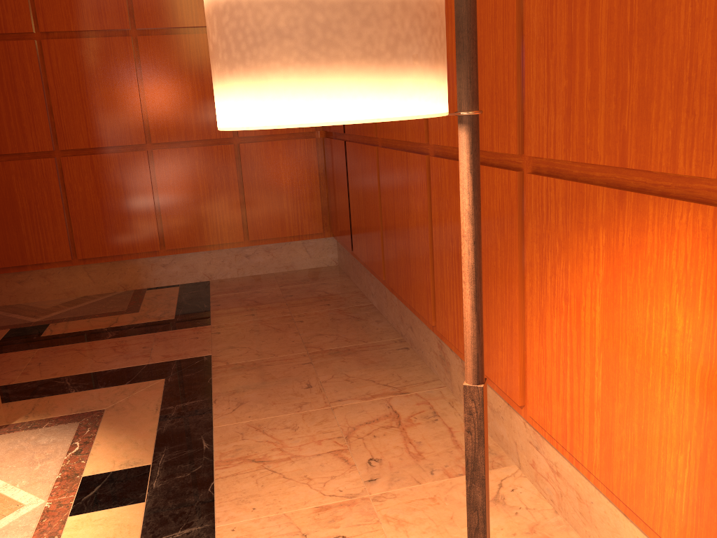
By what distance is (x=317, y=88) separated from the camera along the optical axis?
662 millimetres

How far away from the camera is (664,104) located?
3.96 feet

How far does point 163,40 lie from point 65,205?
1.39 metres

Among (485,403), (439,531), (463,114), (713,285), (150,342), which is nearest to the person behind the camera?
(463,114)

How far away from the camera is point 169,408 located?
2768mm

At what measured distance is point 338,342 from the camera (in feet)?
11.2

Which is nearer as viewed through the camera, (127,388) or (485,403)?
(485,403)

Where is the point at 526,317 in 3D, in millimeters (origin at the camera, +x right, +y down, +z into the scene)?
(506, 221, 1866)

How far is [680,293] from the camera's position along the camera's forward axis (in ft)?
4.02

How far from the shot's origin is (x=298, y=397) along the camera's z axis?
2.80 m

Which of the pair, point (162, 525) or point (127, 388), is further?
point (127, 388)

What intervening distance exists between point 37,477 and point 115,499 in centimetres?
39

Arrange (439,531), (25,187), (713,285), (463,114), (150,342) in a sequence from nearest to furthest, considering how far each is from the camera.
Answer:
(463,114), (713,285), (439,531), (150,342), (25,187)

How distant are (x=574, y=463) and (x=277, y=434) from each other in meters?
1.20

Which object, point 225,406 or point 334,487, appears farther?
point 225,406

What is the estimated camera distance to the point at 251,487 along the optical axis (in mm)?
2143

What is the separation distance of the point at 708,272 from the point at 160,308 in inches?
146

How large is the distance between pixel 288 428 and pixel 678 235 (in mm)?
1779

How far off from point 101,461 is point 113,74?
9.71 feet

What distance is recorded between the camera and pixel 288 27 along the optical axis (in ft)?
2.14

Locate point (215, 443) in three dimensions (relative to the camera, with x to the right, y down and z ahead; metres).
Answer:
(-0.57, 0.79, 2.45)

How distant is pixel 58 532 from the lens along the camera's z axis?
1.97 metres

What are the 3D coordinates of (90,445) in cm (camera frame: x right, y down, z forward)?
(-108, 81, 249)
